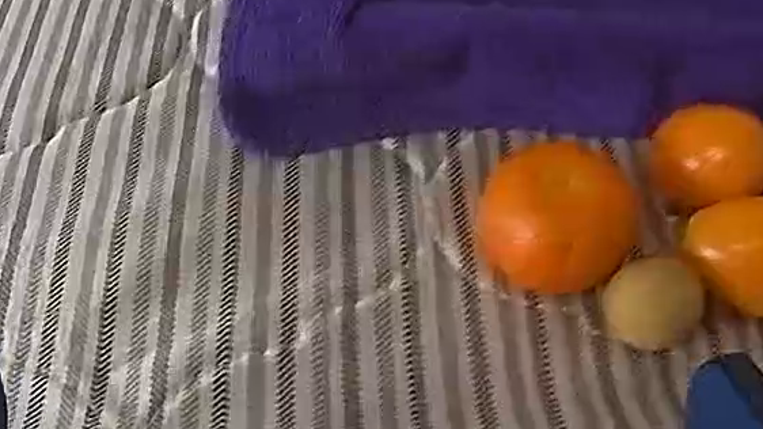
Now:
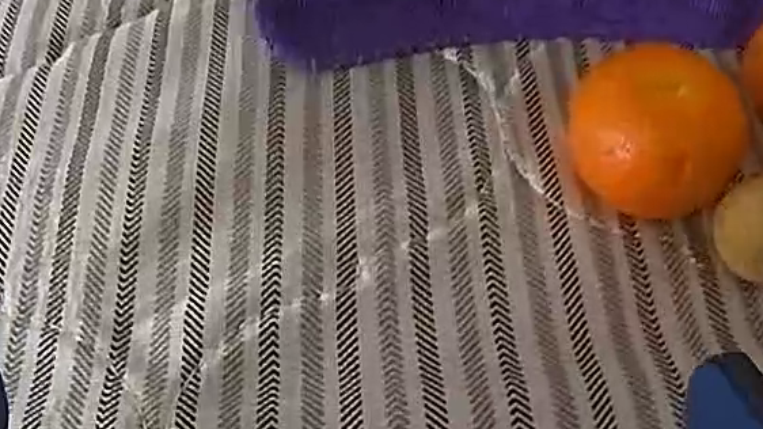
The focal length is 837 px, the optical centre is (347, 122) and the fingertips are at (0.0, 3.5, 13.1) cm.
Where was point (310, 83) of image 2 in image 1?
[264, 168]
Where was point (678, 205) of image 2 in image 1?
[570, 284]
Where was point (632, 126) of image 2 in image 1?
[531, 216]
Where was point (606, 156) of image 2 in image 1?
[508, 241]
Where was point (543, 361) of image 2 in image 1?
[448, 412]
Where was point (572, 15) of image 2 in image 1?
[500, 108]
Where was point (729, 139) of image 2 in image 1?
[618, 226]
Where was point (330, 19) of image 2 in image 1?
[285, 113]
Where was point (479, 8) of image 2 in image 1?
[416, 103]
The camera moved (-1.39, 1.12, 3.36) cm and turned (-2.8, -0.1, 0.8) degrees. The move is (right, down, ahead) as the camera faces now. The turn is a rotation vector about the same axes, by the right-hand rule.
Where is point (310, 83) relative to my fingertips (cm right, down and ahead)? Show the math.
Same point in image 1: (264, 168)
Lens distortion: small
Without the rotation = (264, 168) rotated by (2.8, 0.1, -0.8) degrees = (266, 128)
Shift in y = 128 - 83 = 45 px
Pixels from centre = 128 - 122 = 6 px
Depth = (focal length · move down - pixels from centre · move ahead) / shift = (837 · 1.12 - 6 · 3.36) / 45 = (937.44 - 20.16) / 45 = 917.28 / 45 = 20.4 cm
Right of the camera = (x - centre x) · depth / focal length = (310 - 347) · 20.4 / 837 = -0.9 cm
Down from the camera = (y - centre y) · depth / focal length = (83 - 122) · 20.4 / 837 = -1.0 cm
Offset = (right, down, depth) - fingertips = (-0.9, -1.0, 20.4) - (0.0, 3.5, 13.1) = (-0.9, -4.5, 7.3) cm
Between the fingers? no
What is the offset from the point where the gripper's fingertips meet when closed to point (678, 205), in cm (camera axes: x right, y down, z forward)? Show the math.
Same point in image 1: (570, 284)
Lens distortion: too large to triangulate
Estimated depth ≈ 16.6 cm
Right of the camera ≈ 7.0 cm
Down from the camera ≈ 1.8 cm
Offset = (right, down, depth) - fingertips = (7.0, 1.8, 16.6) - (0.0, 3.5, 13.1) = (7.0, -1.7, 3.5) cm
Between the fingers? no
